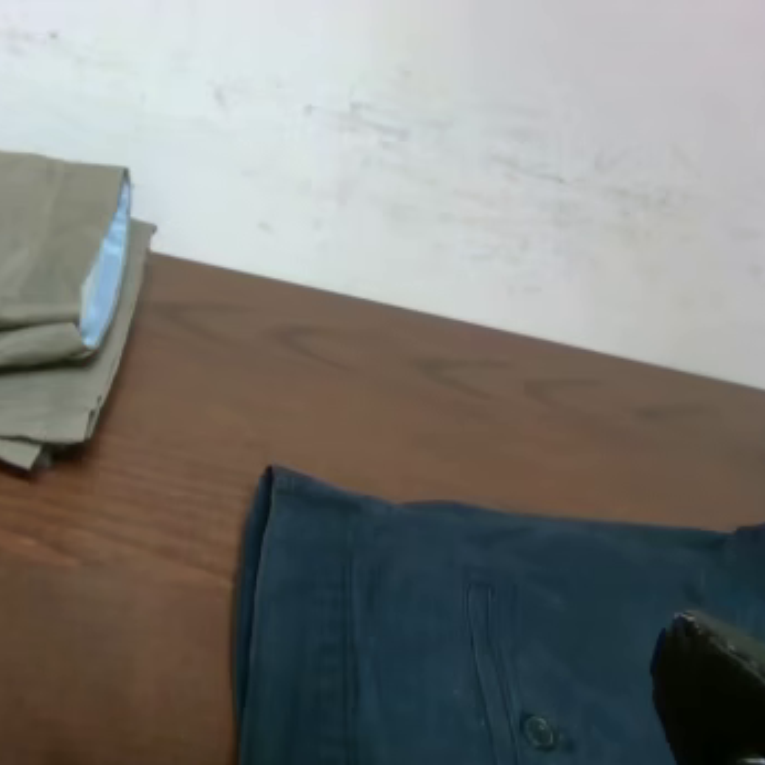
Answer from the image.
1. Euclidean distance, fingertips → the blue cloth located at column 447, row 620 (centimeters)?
I'd put it at 25.4 centimeters.
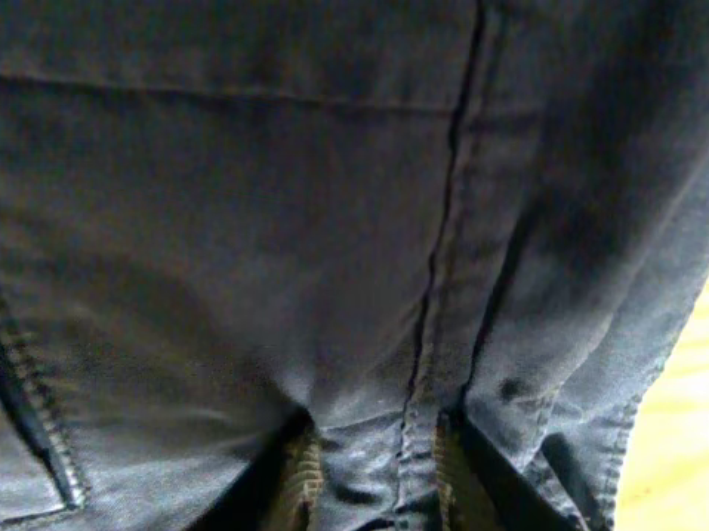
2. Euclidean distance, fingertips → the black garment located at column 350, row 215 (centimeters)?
I'd put it at 4.7 centimeters.
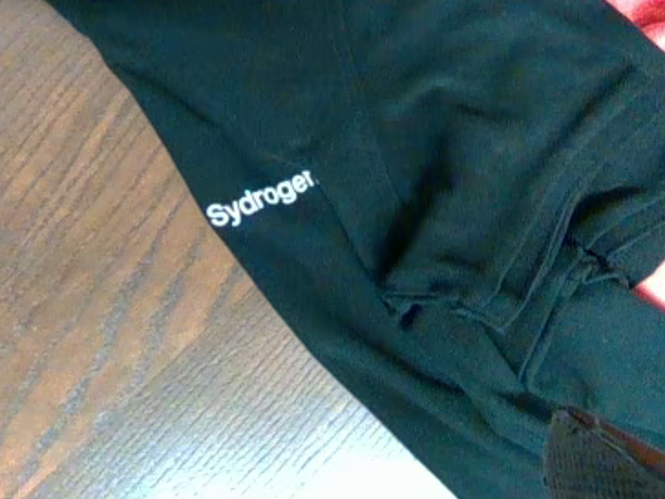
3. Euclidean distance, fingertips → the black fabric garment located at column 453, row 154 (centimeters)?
I'd put it at 23.5 centimeters.
